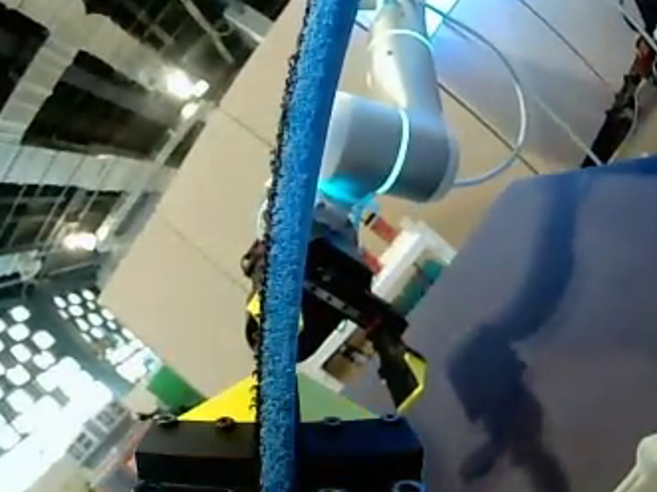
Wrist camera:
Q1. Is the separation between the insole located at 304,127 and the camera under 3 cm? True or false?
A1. False

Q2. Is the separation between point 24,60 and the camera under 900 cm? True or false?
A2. True

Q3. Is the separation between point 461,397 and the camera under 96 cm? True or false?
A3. True

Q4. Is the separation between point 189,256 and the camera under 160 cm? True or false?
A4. False

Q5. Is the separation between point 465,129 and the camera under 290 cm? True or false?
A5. True

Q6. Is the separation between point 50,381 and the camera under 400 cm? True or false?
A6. False

